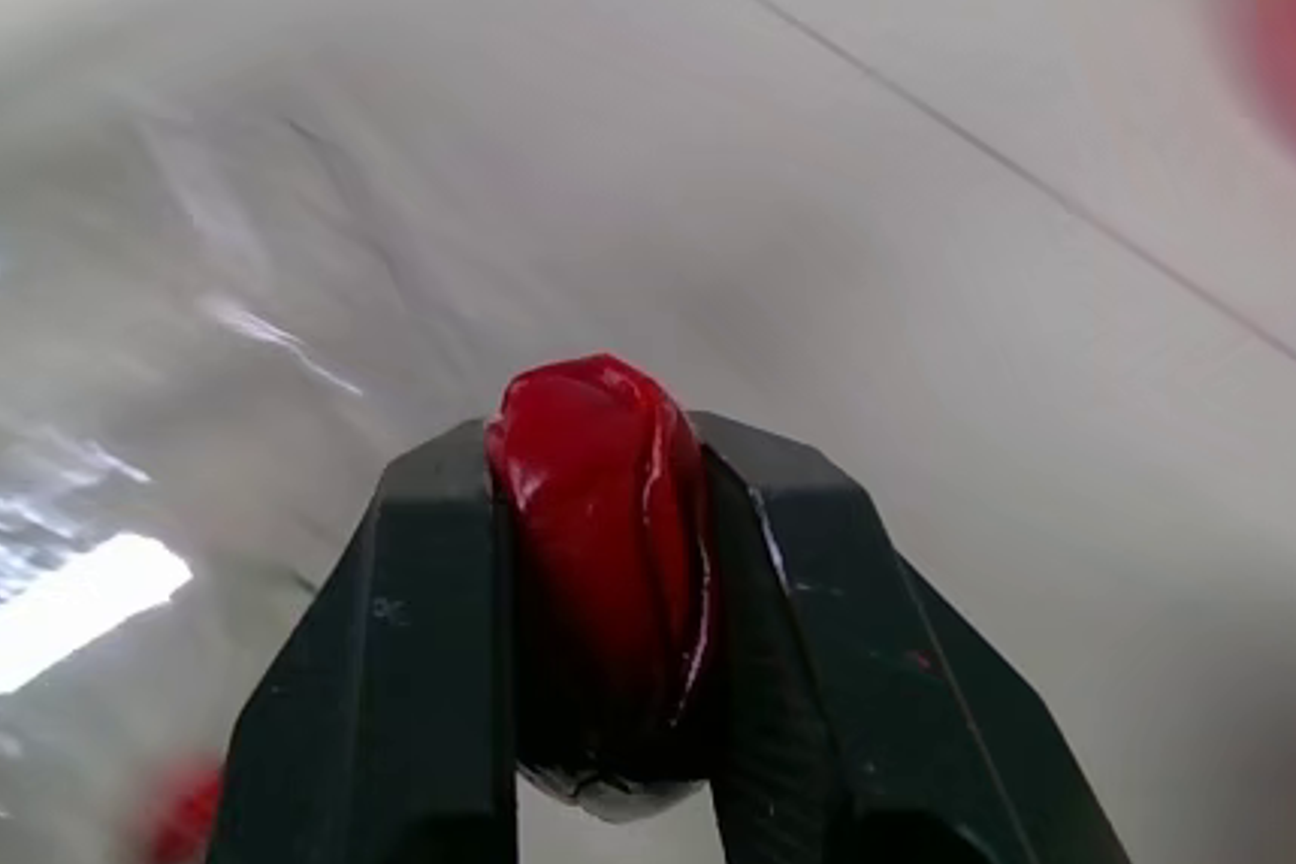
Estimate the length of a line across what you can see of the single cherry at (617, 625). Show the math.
Physical size ≈ 3.0 cm
Endpoints: (585, 359), (637, 791)
Size in the image = sqrt((637 - 585)^2 + (791 - 359)^2) = 435 px
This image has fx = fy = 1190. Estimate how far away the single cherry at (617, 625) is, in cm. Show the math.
Distance from the camera = focal length * physical size / size in the image = 1190 * 3.0 / 435 = 8.2 cm
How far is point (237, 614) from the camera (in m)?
0.252
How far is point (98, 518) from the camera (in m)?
0.268
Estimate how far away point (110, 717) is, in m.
0.243
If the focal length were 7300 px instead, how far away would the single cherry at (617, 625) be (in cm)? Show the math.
Distance from the camera = focal length * physical size / size in the image = 7300 * 3.0 / 435 = 50.3 cm
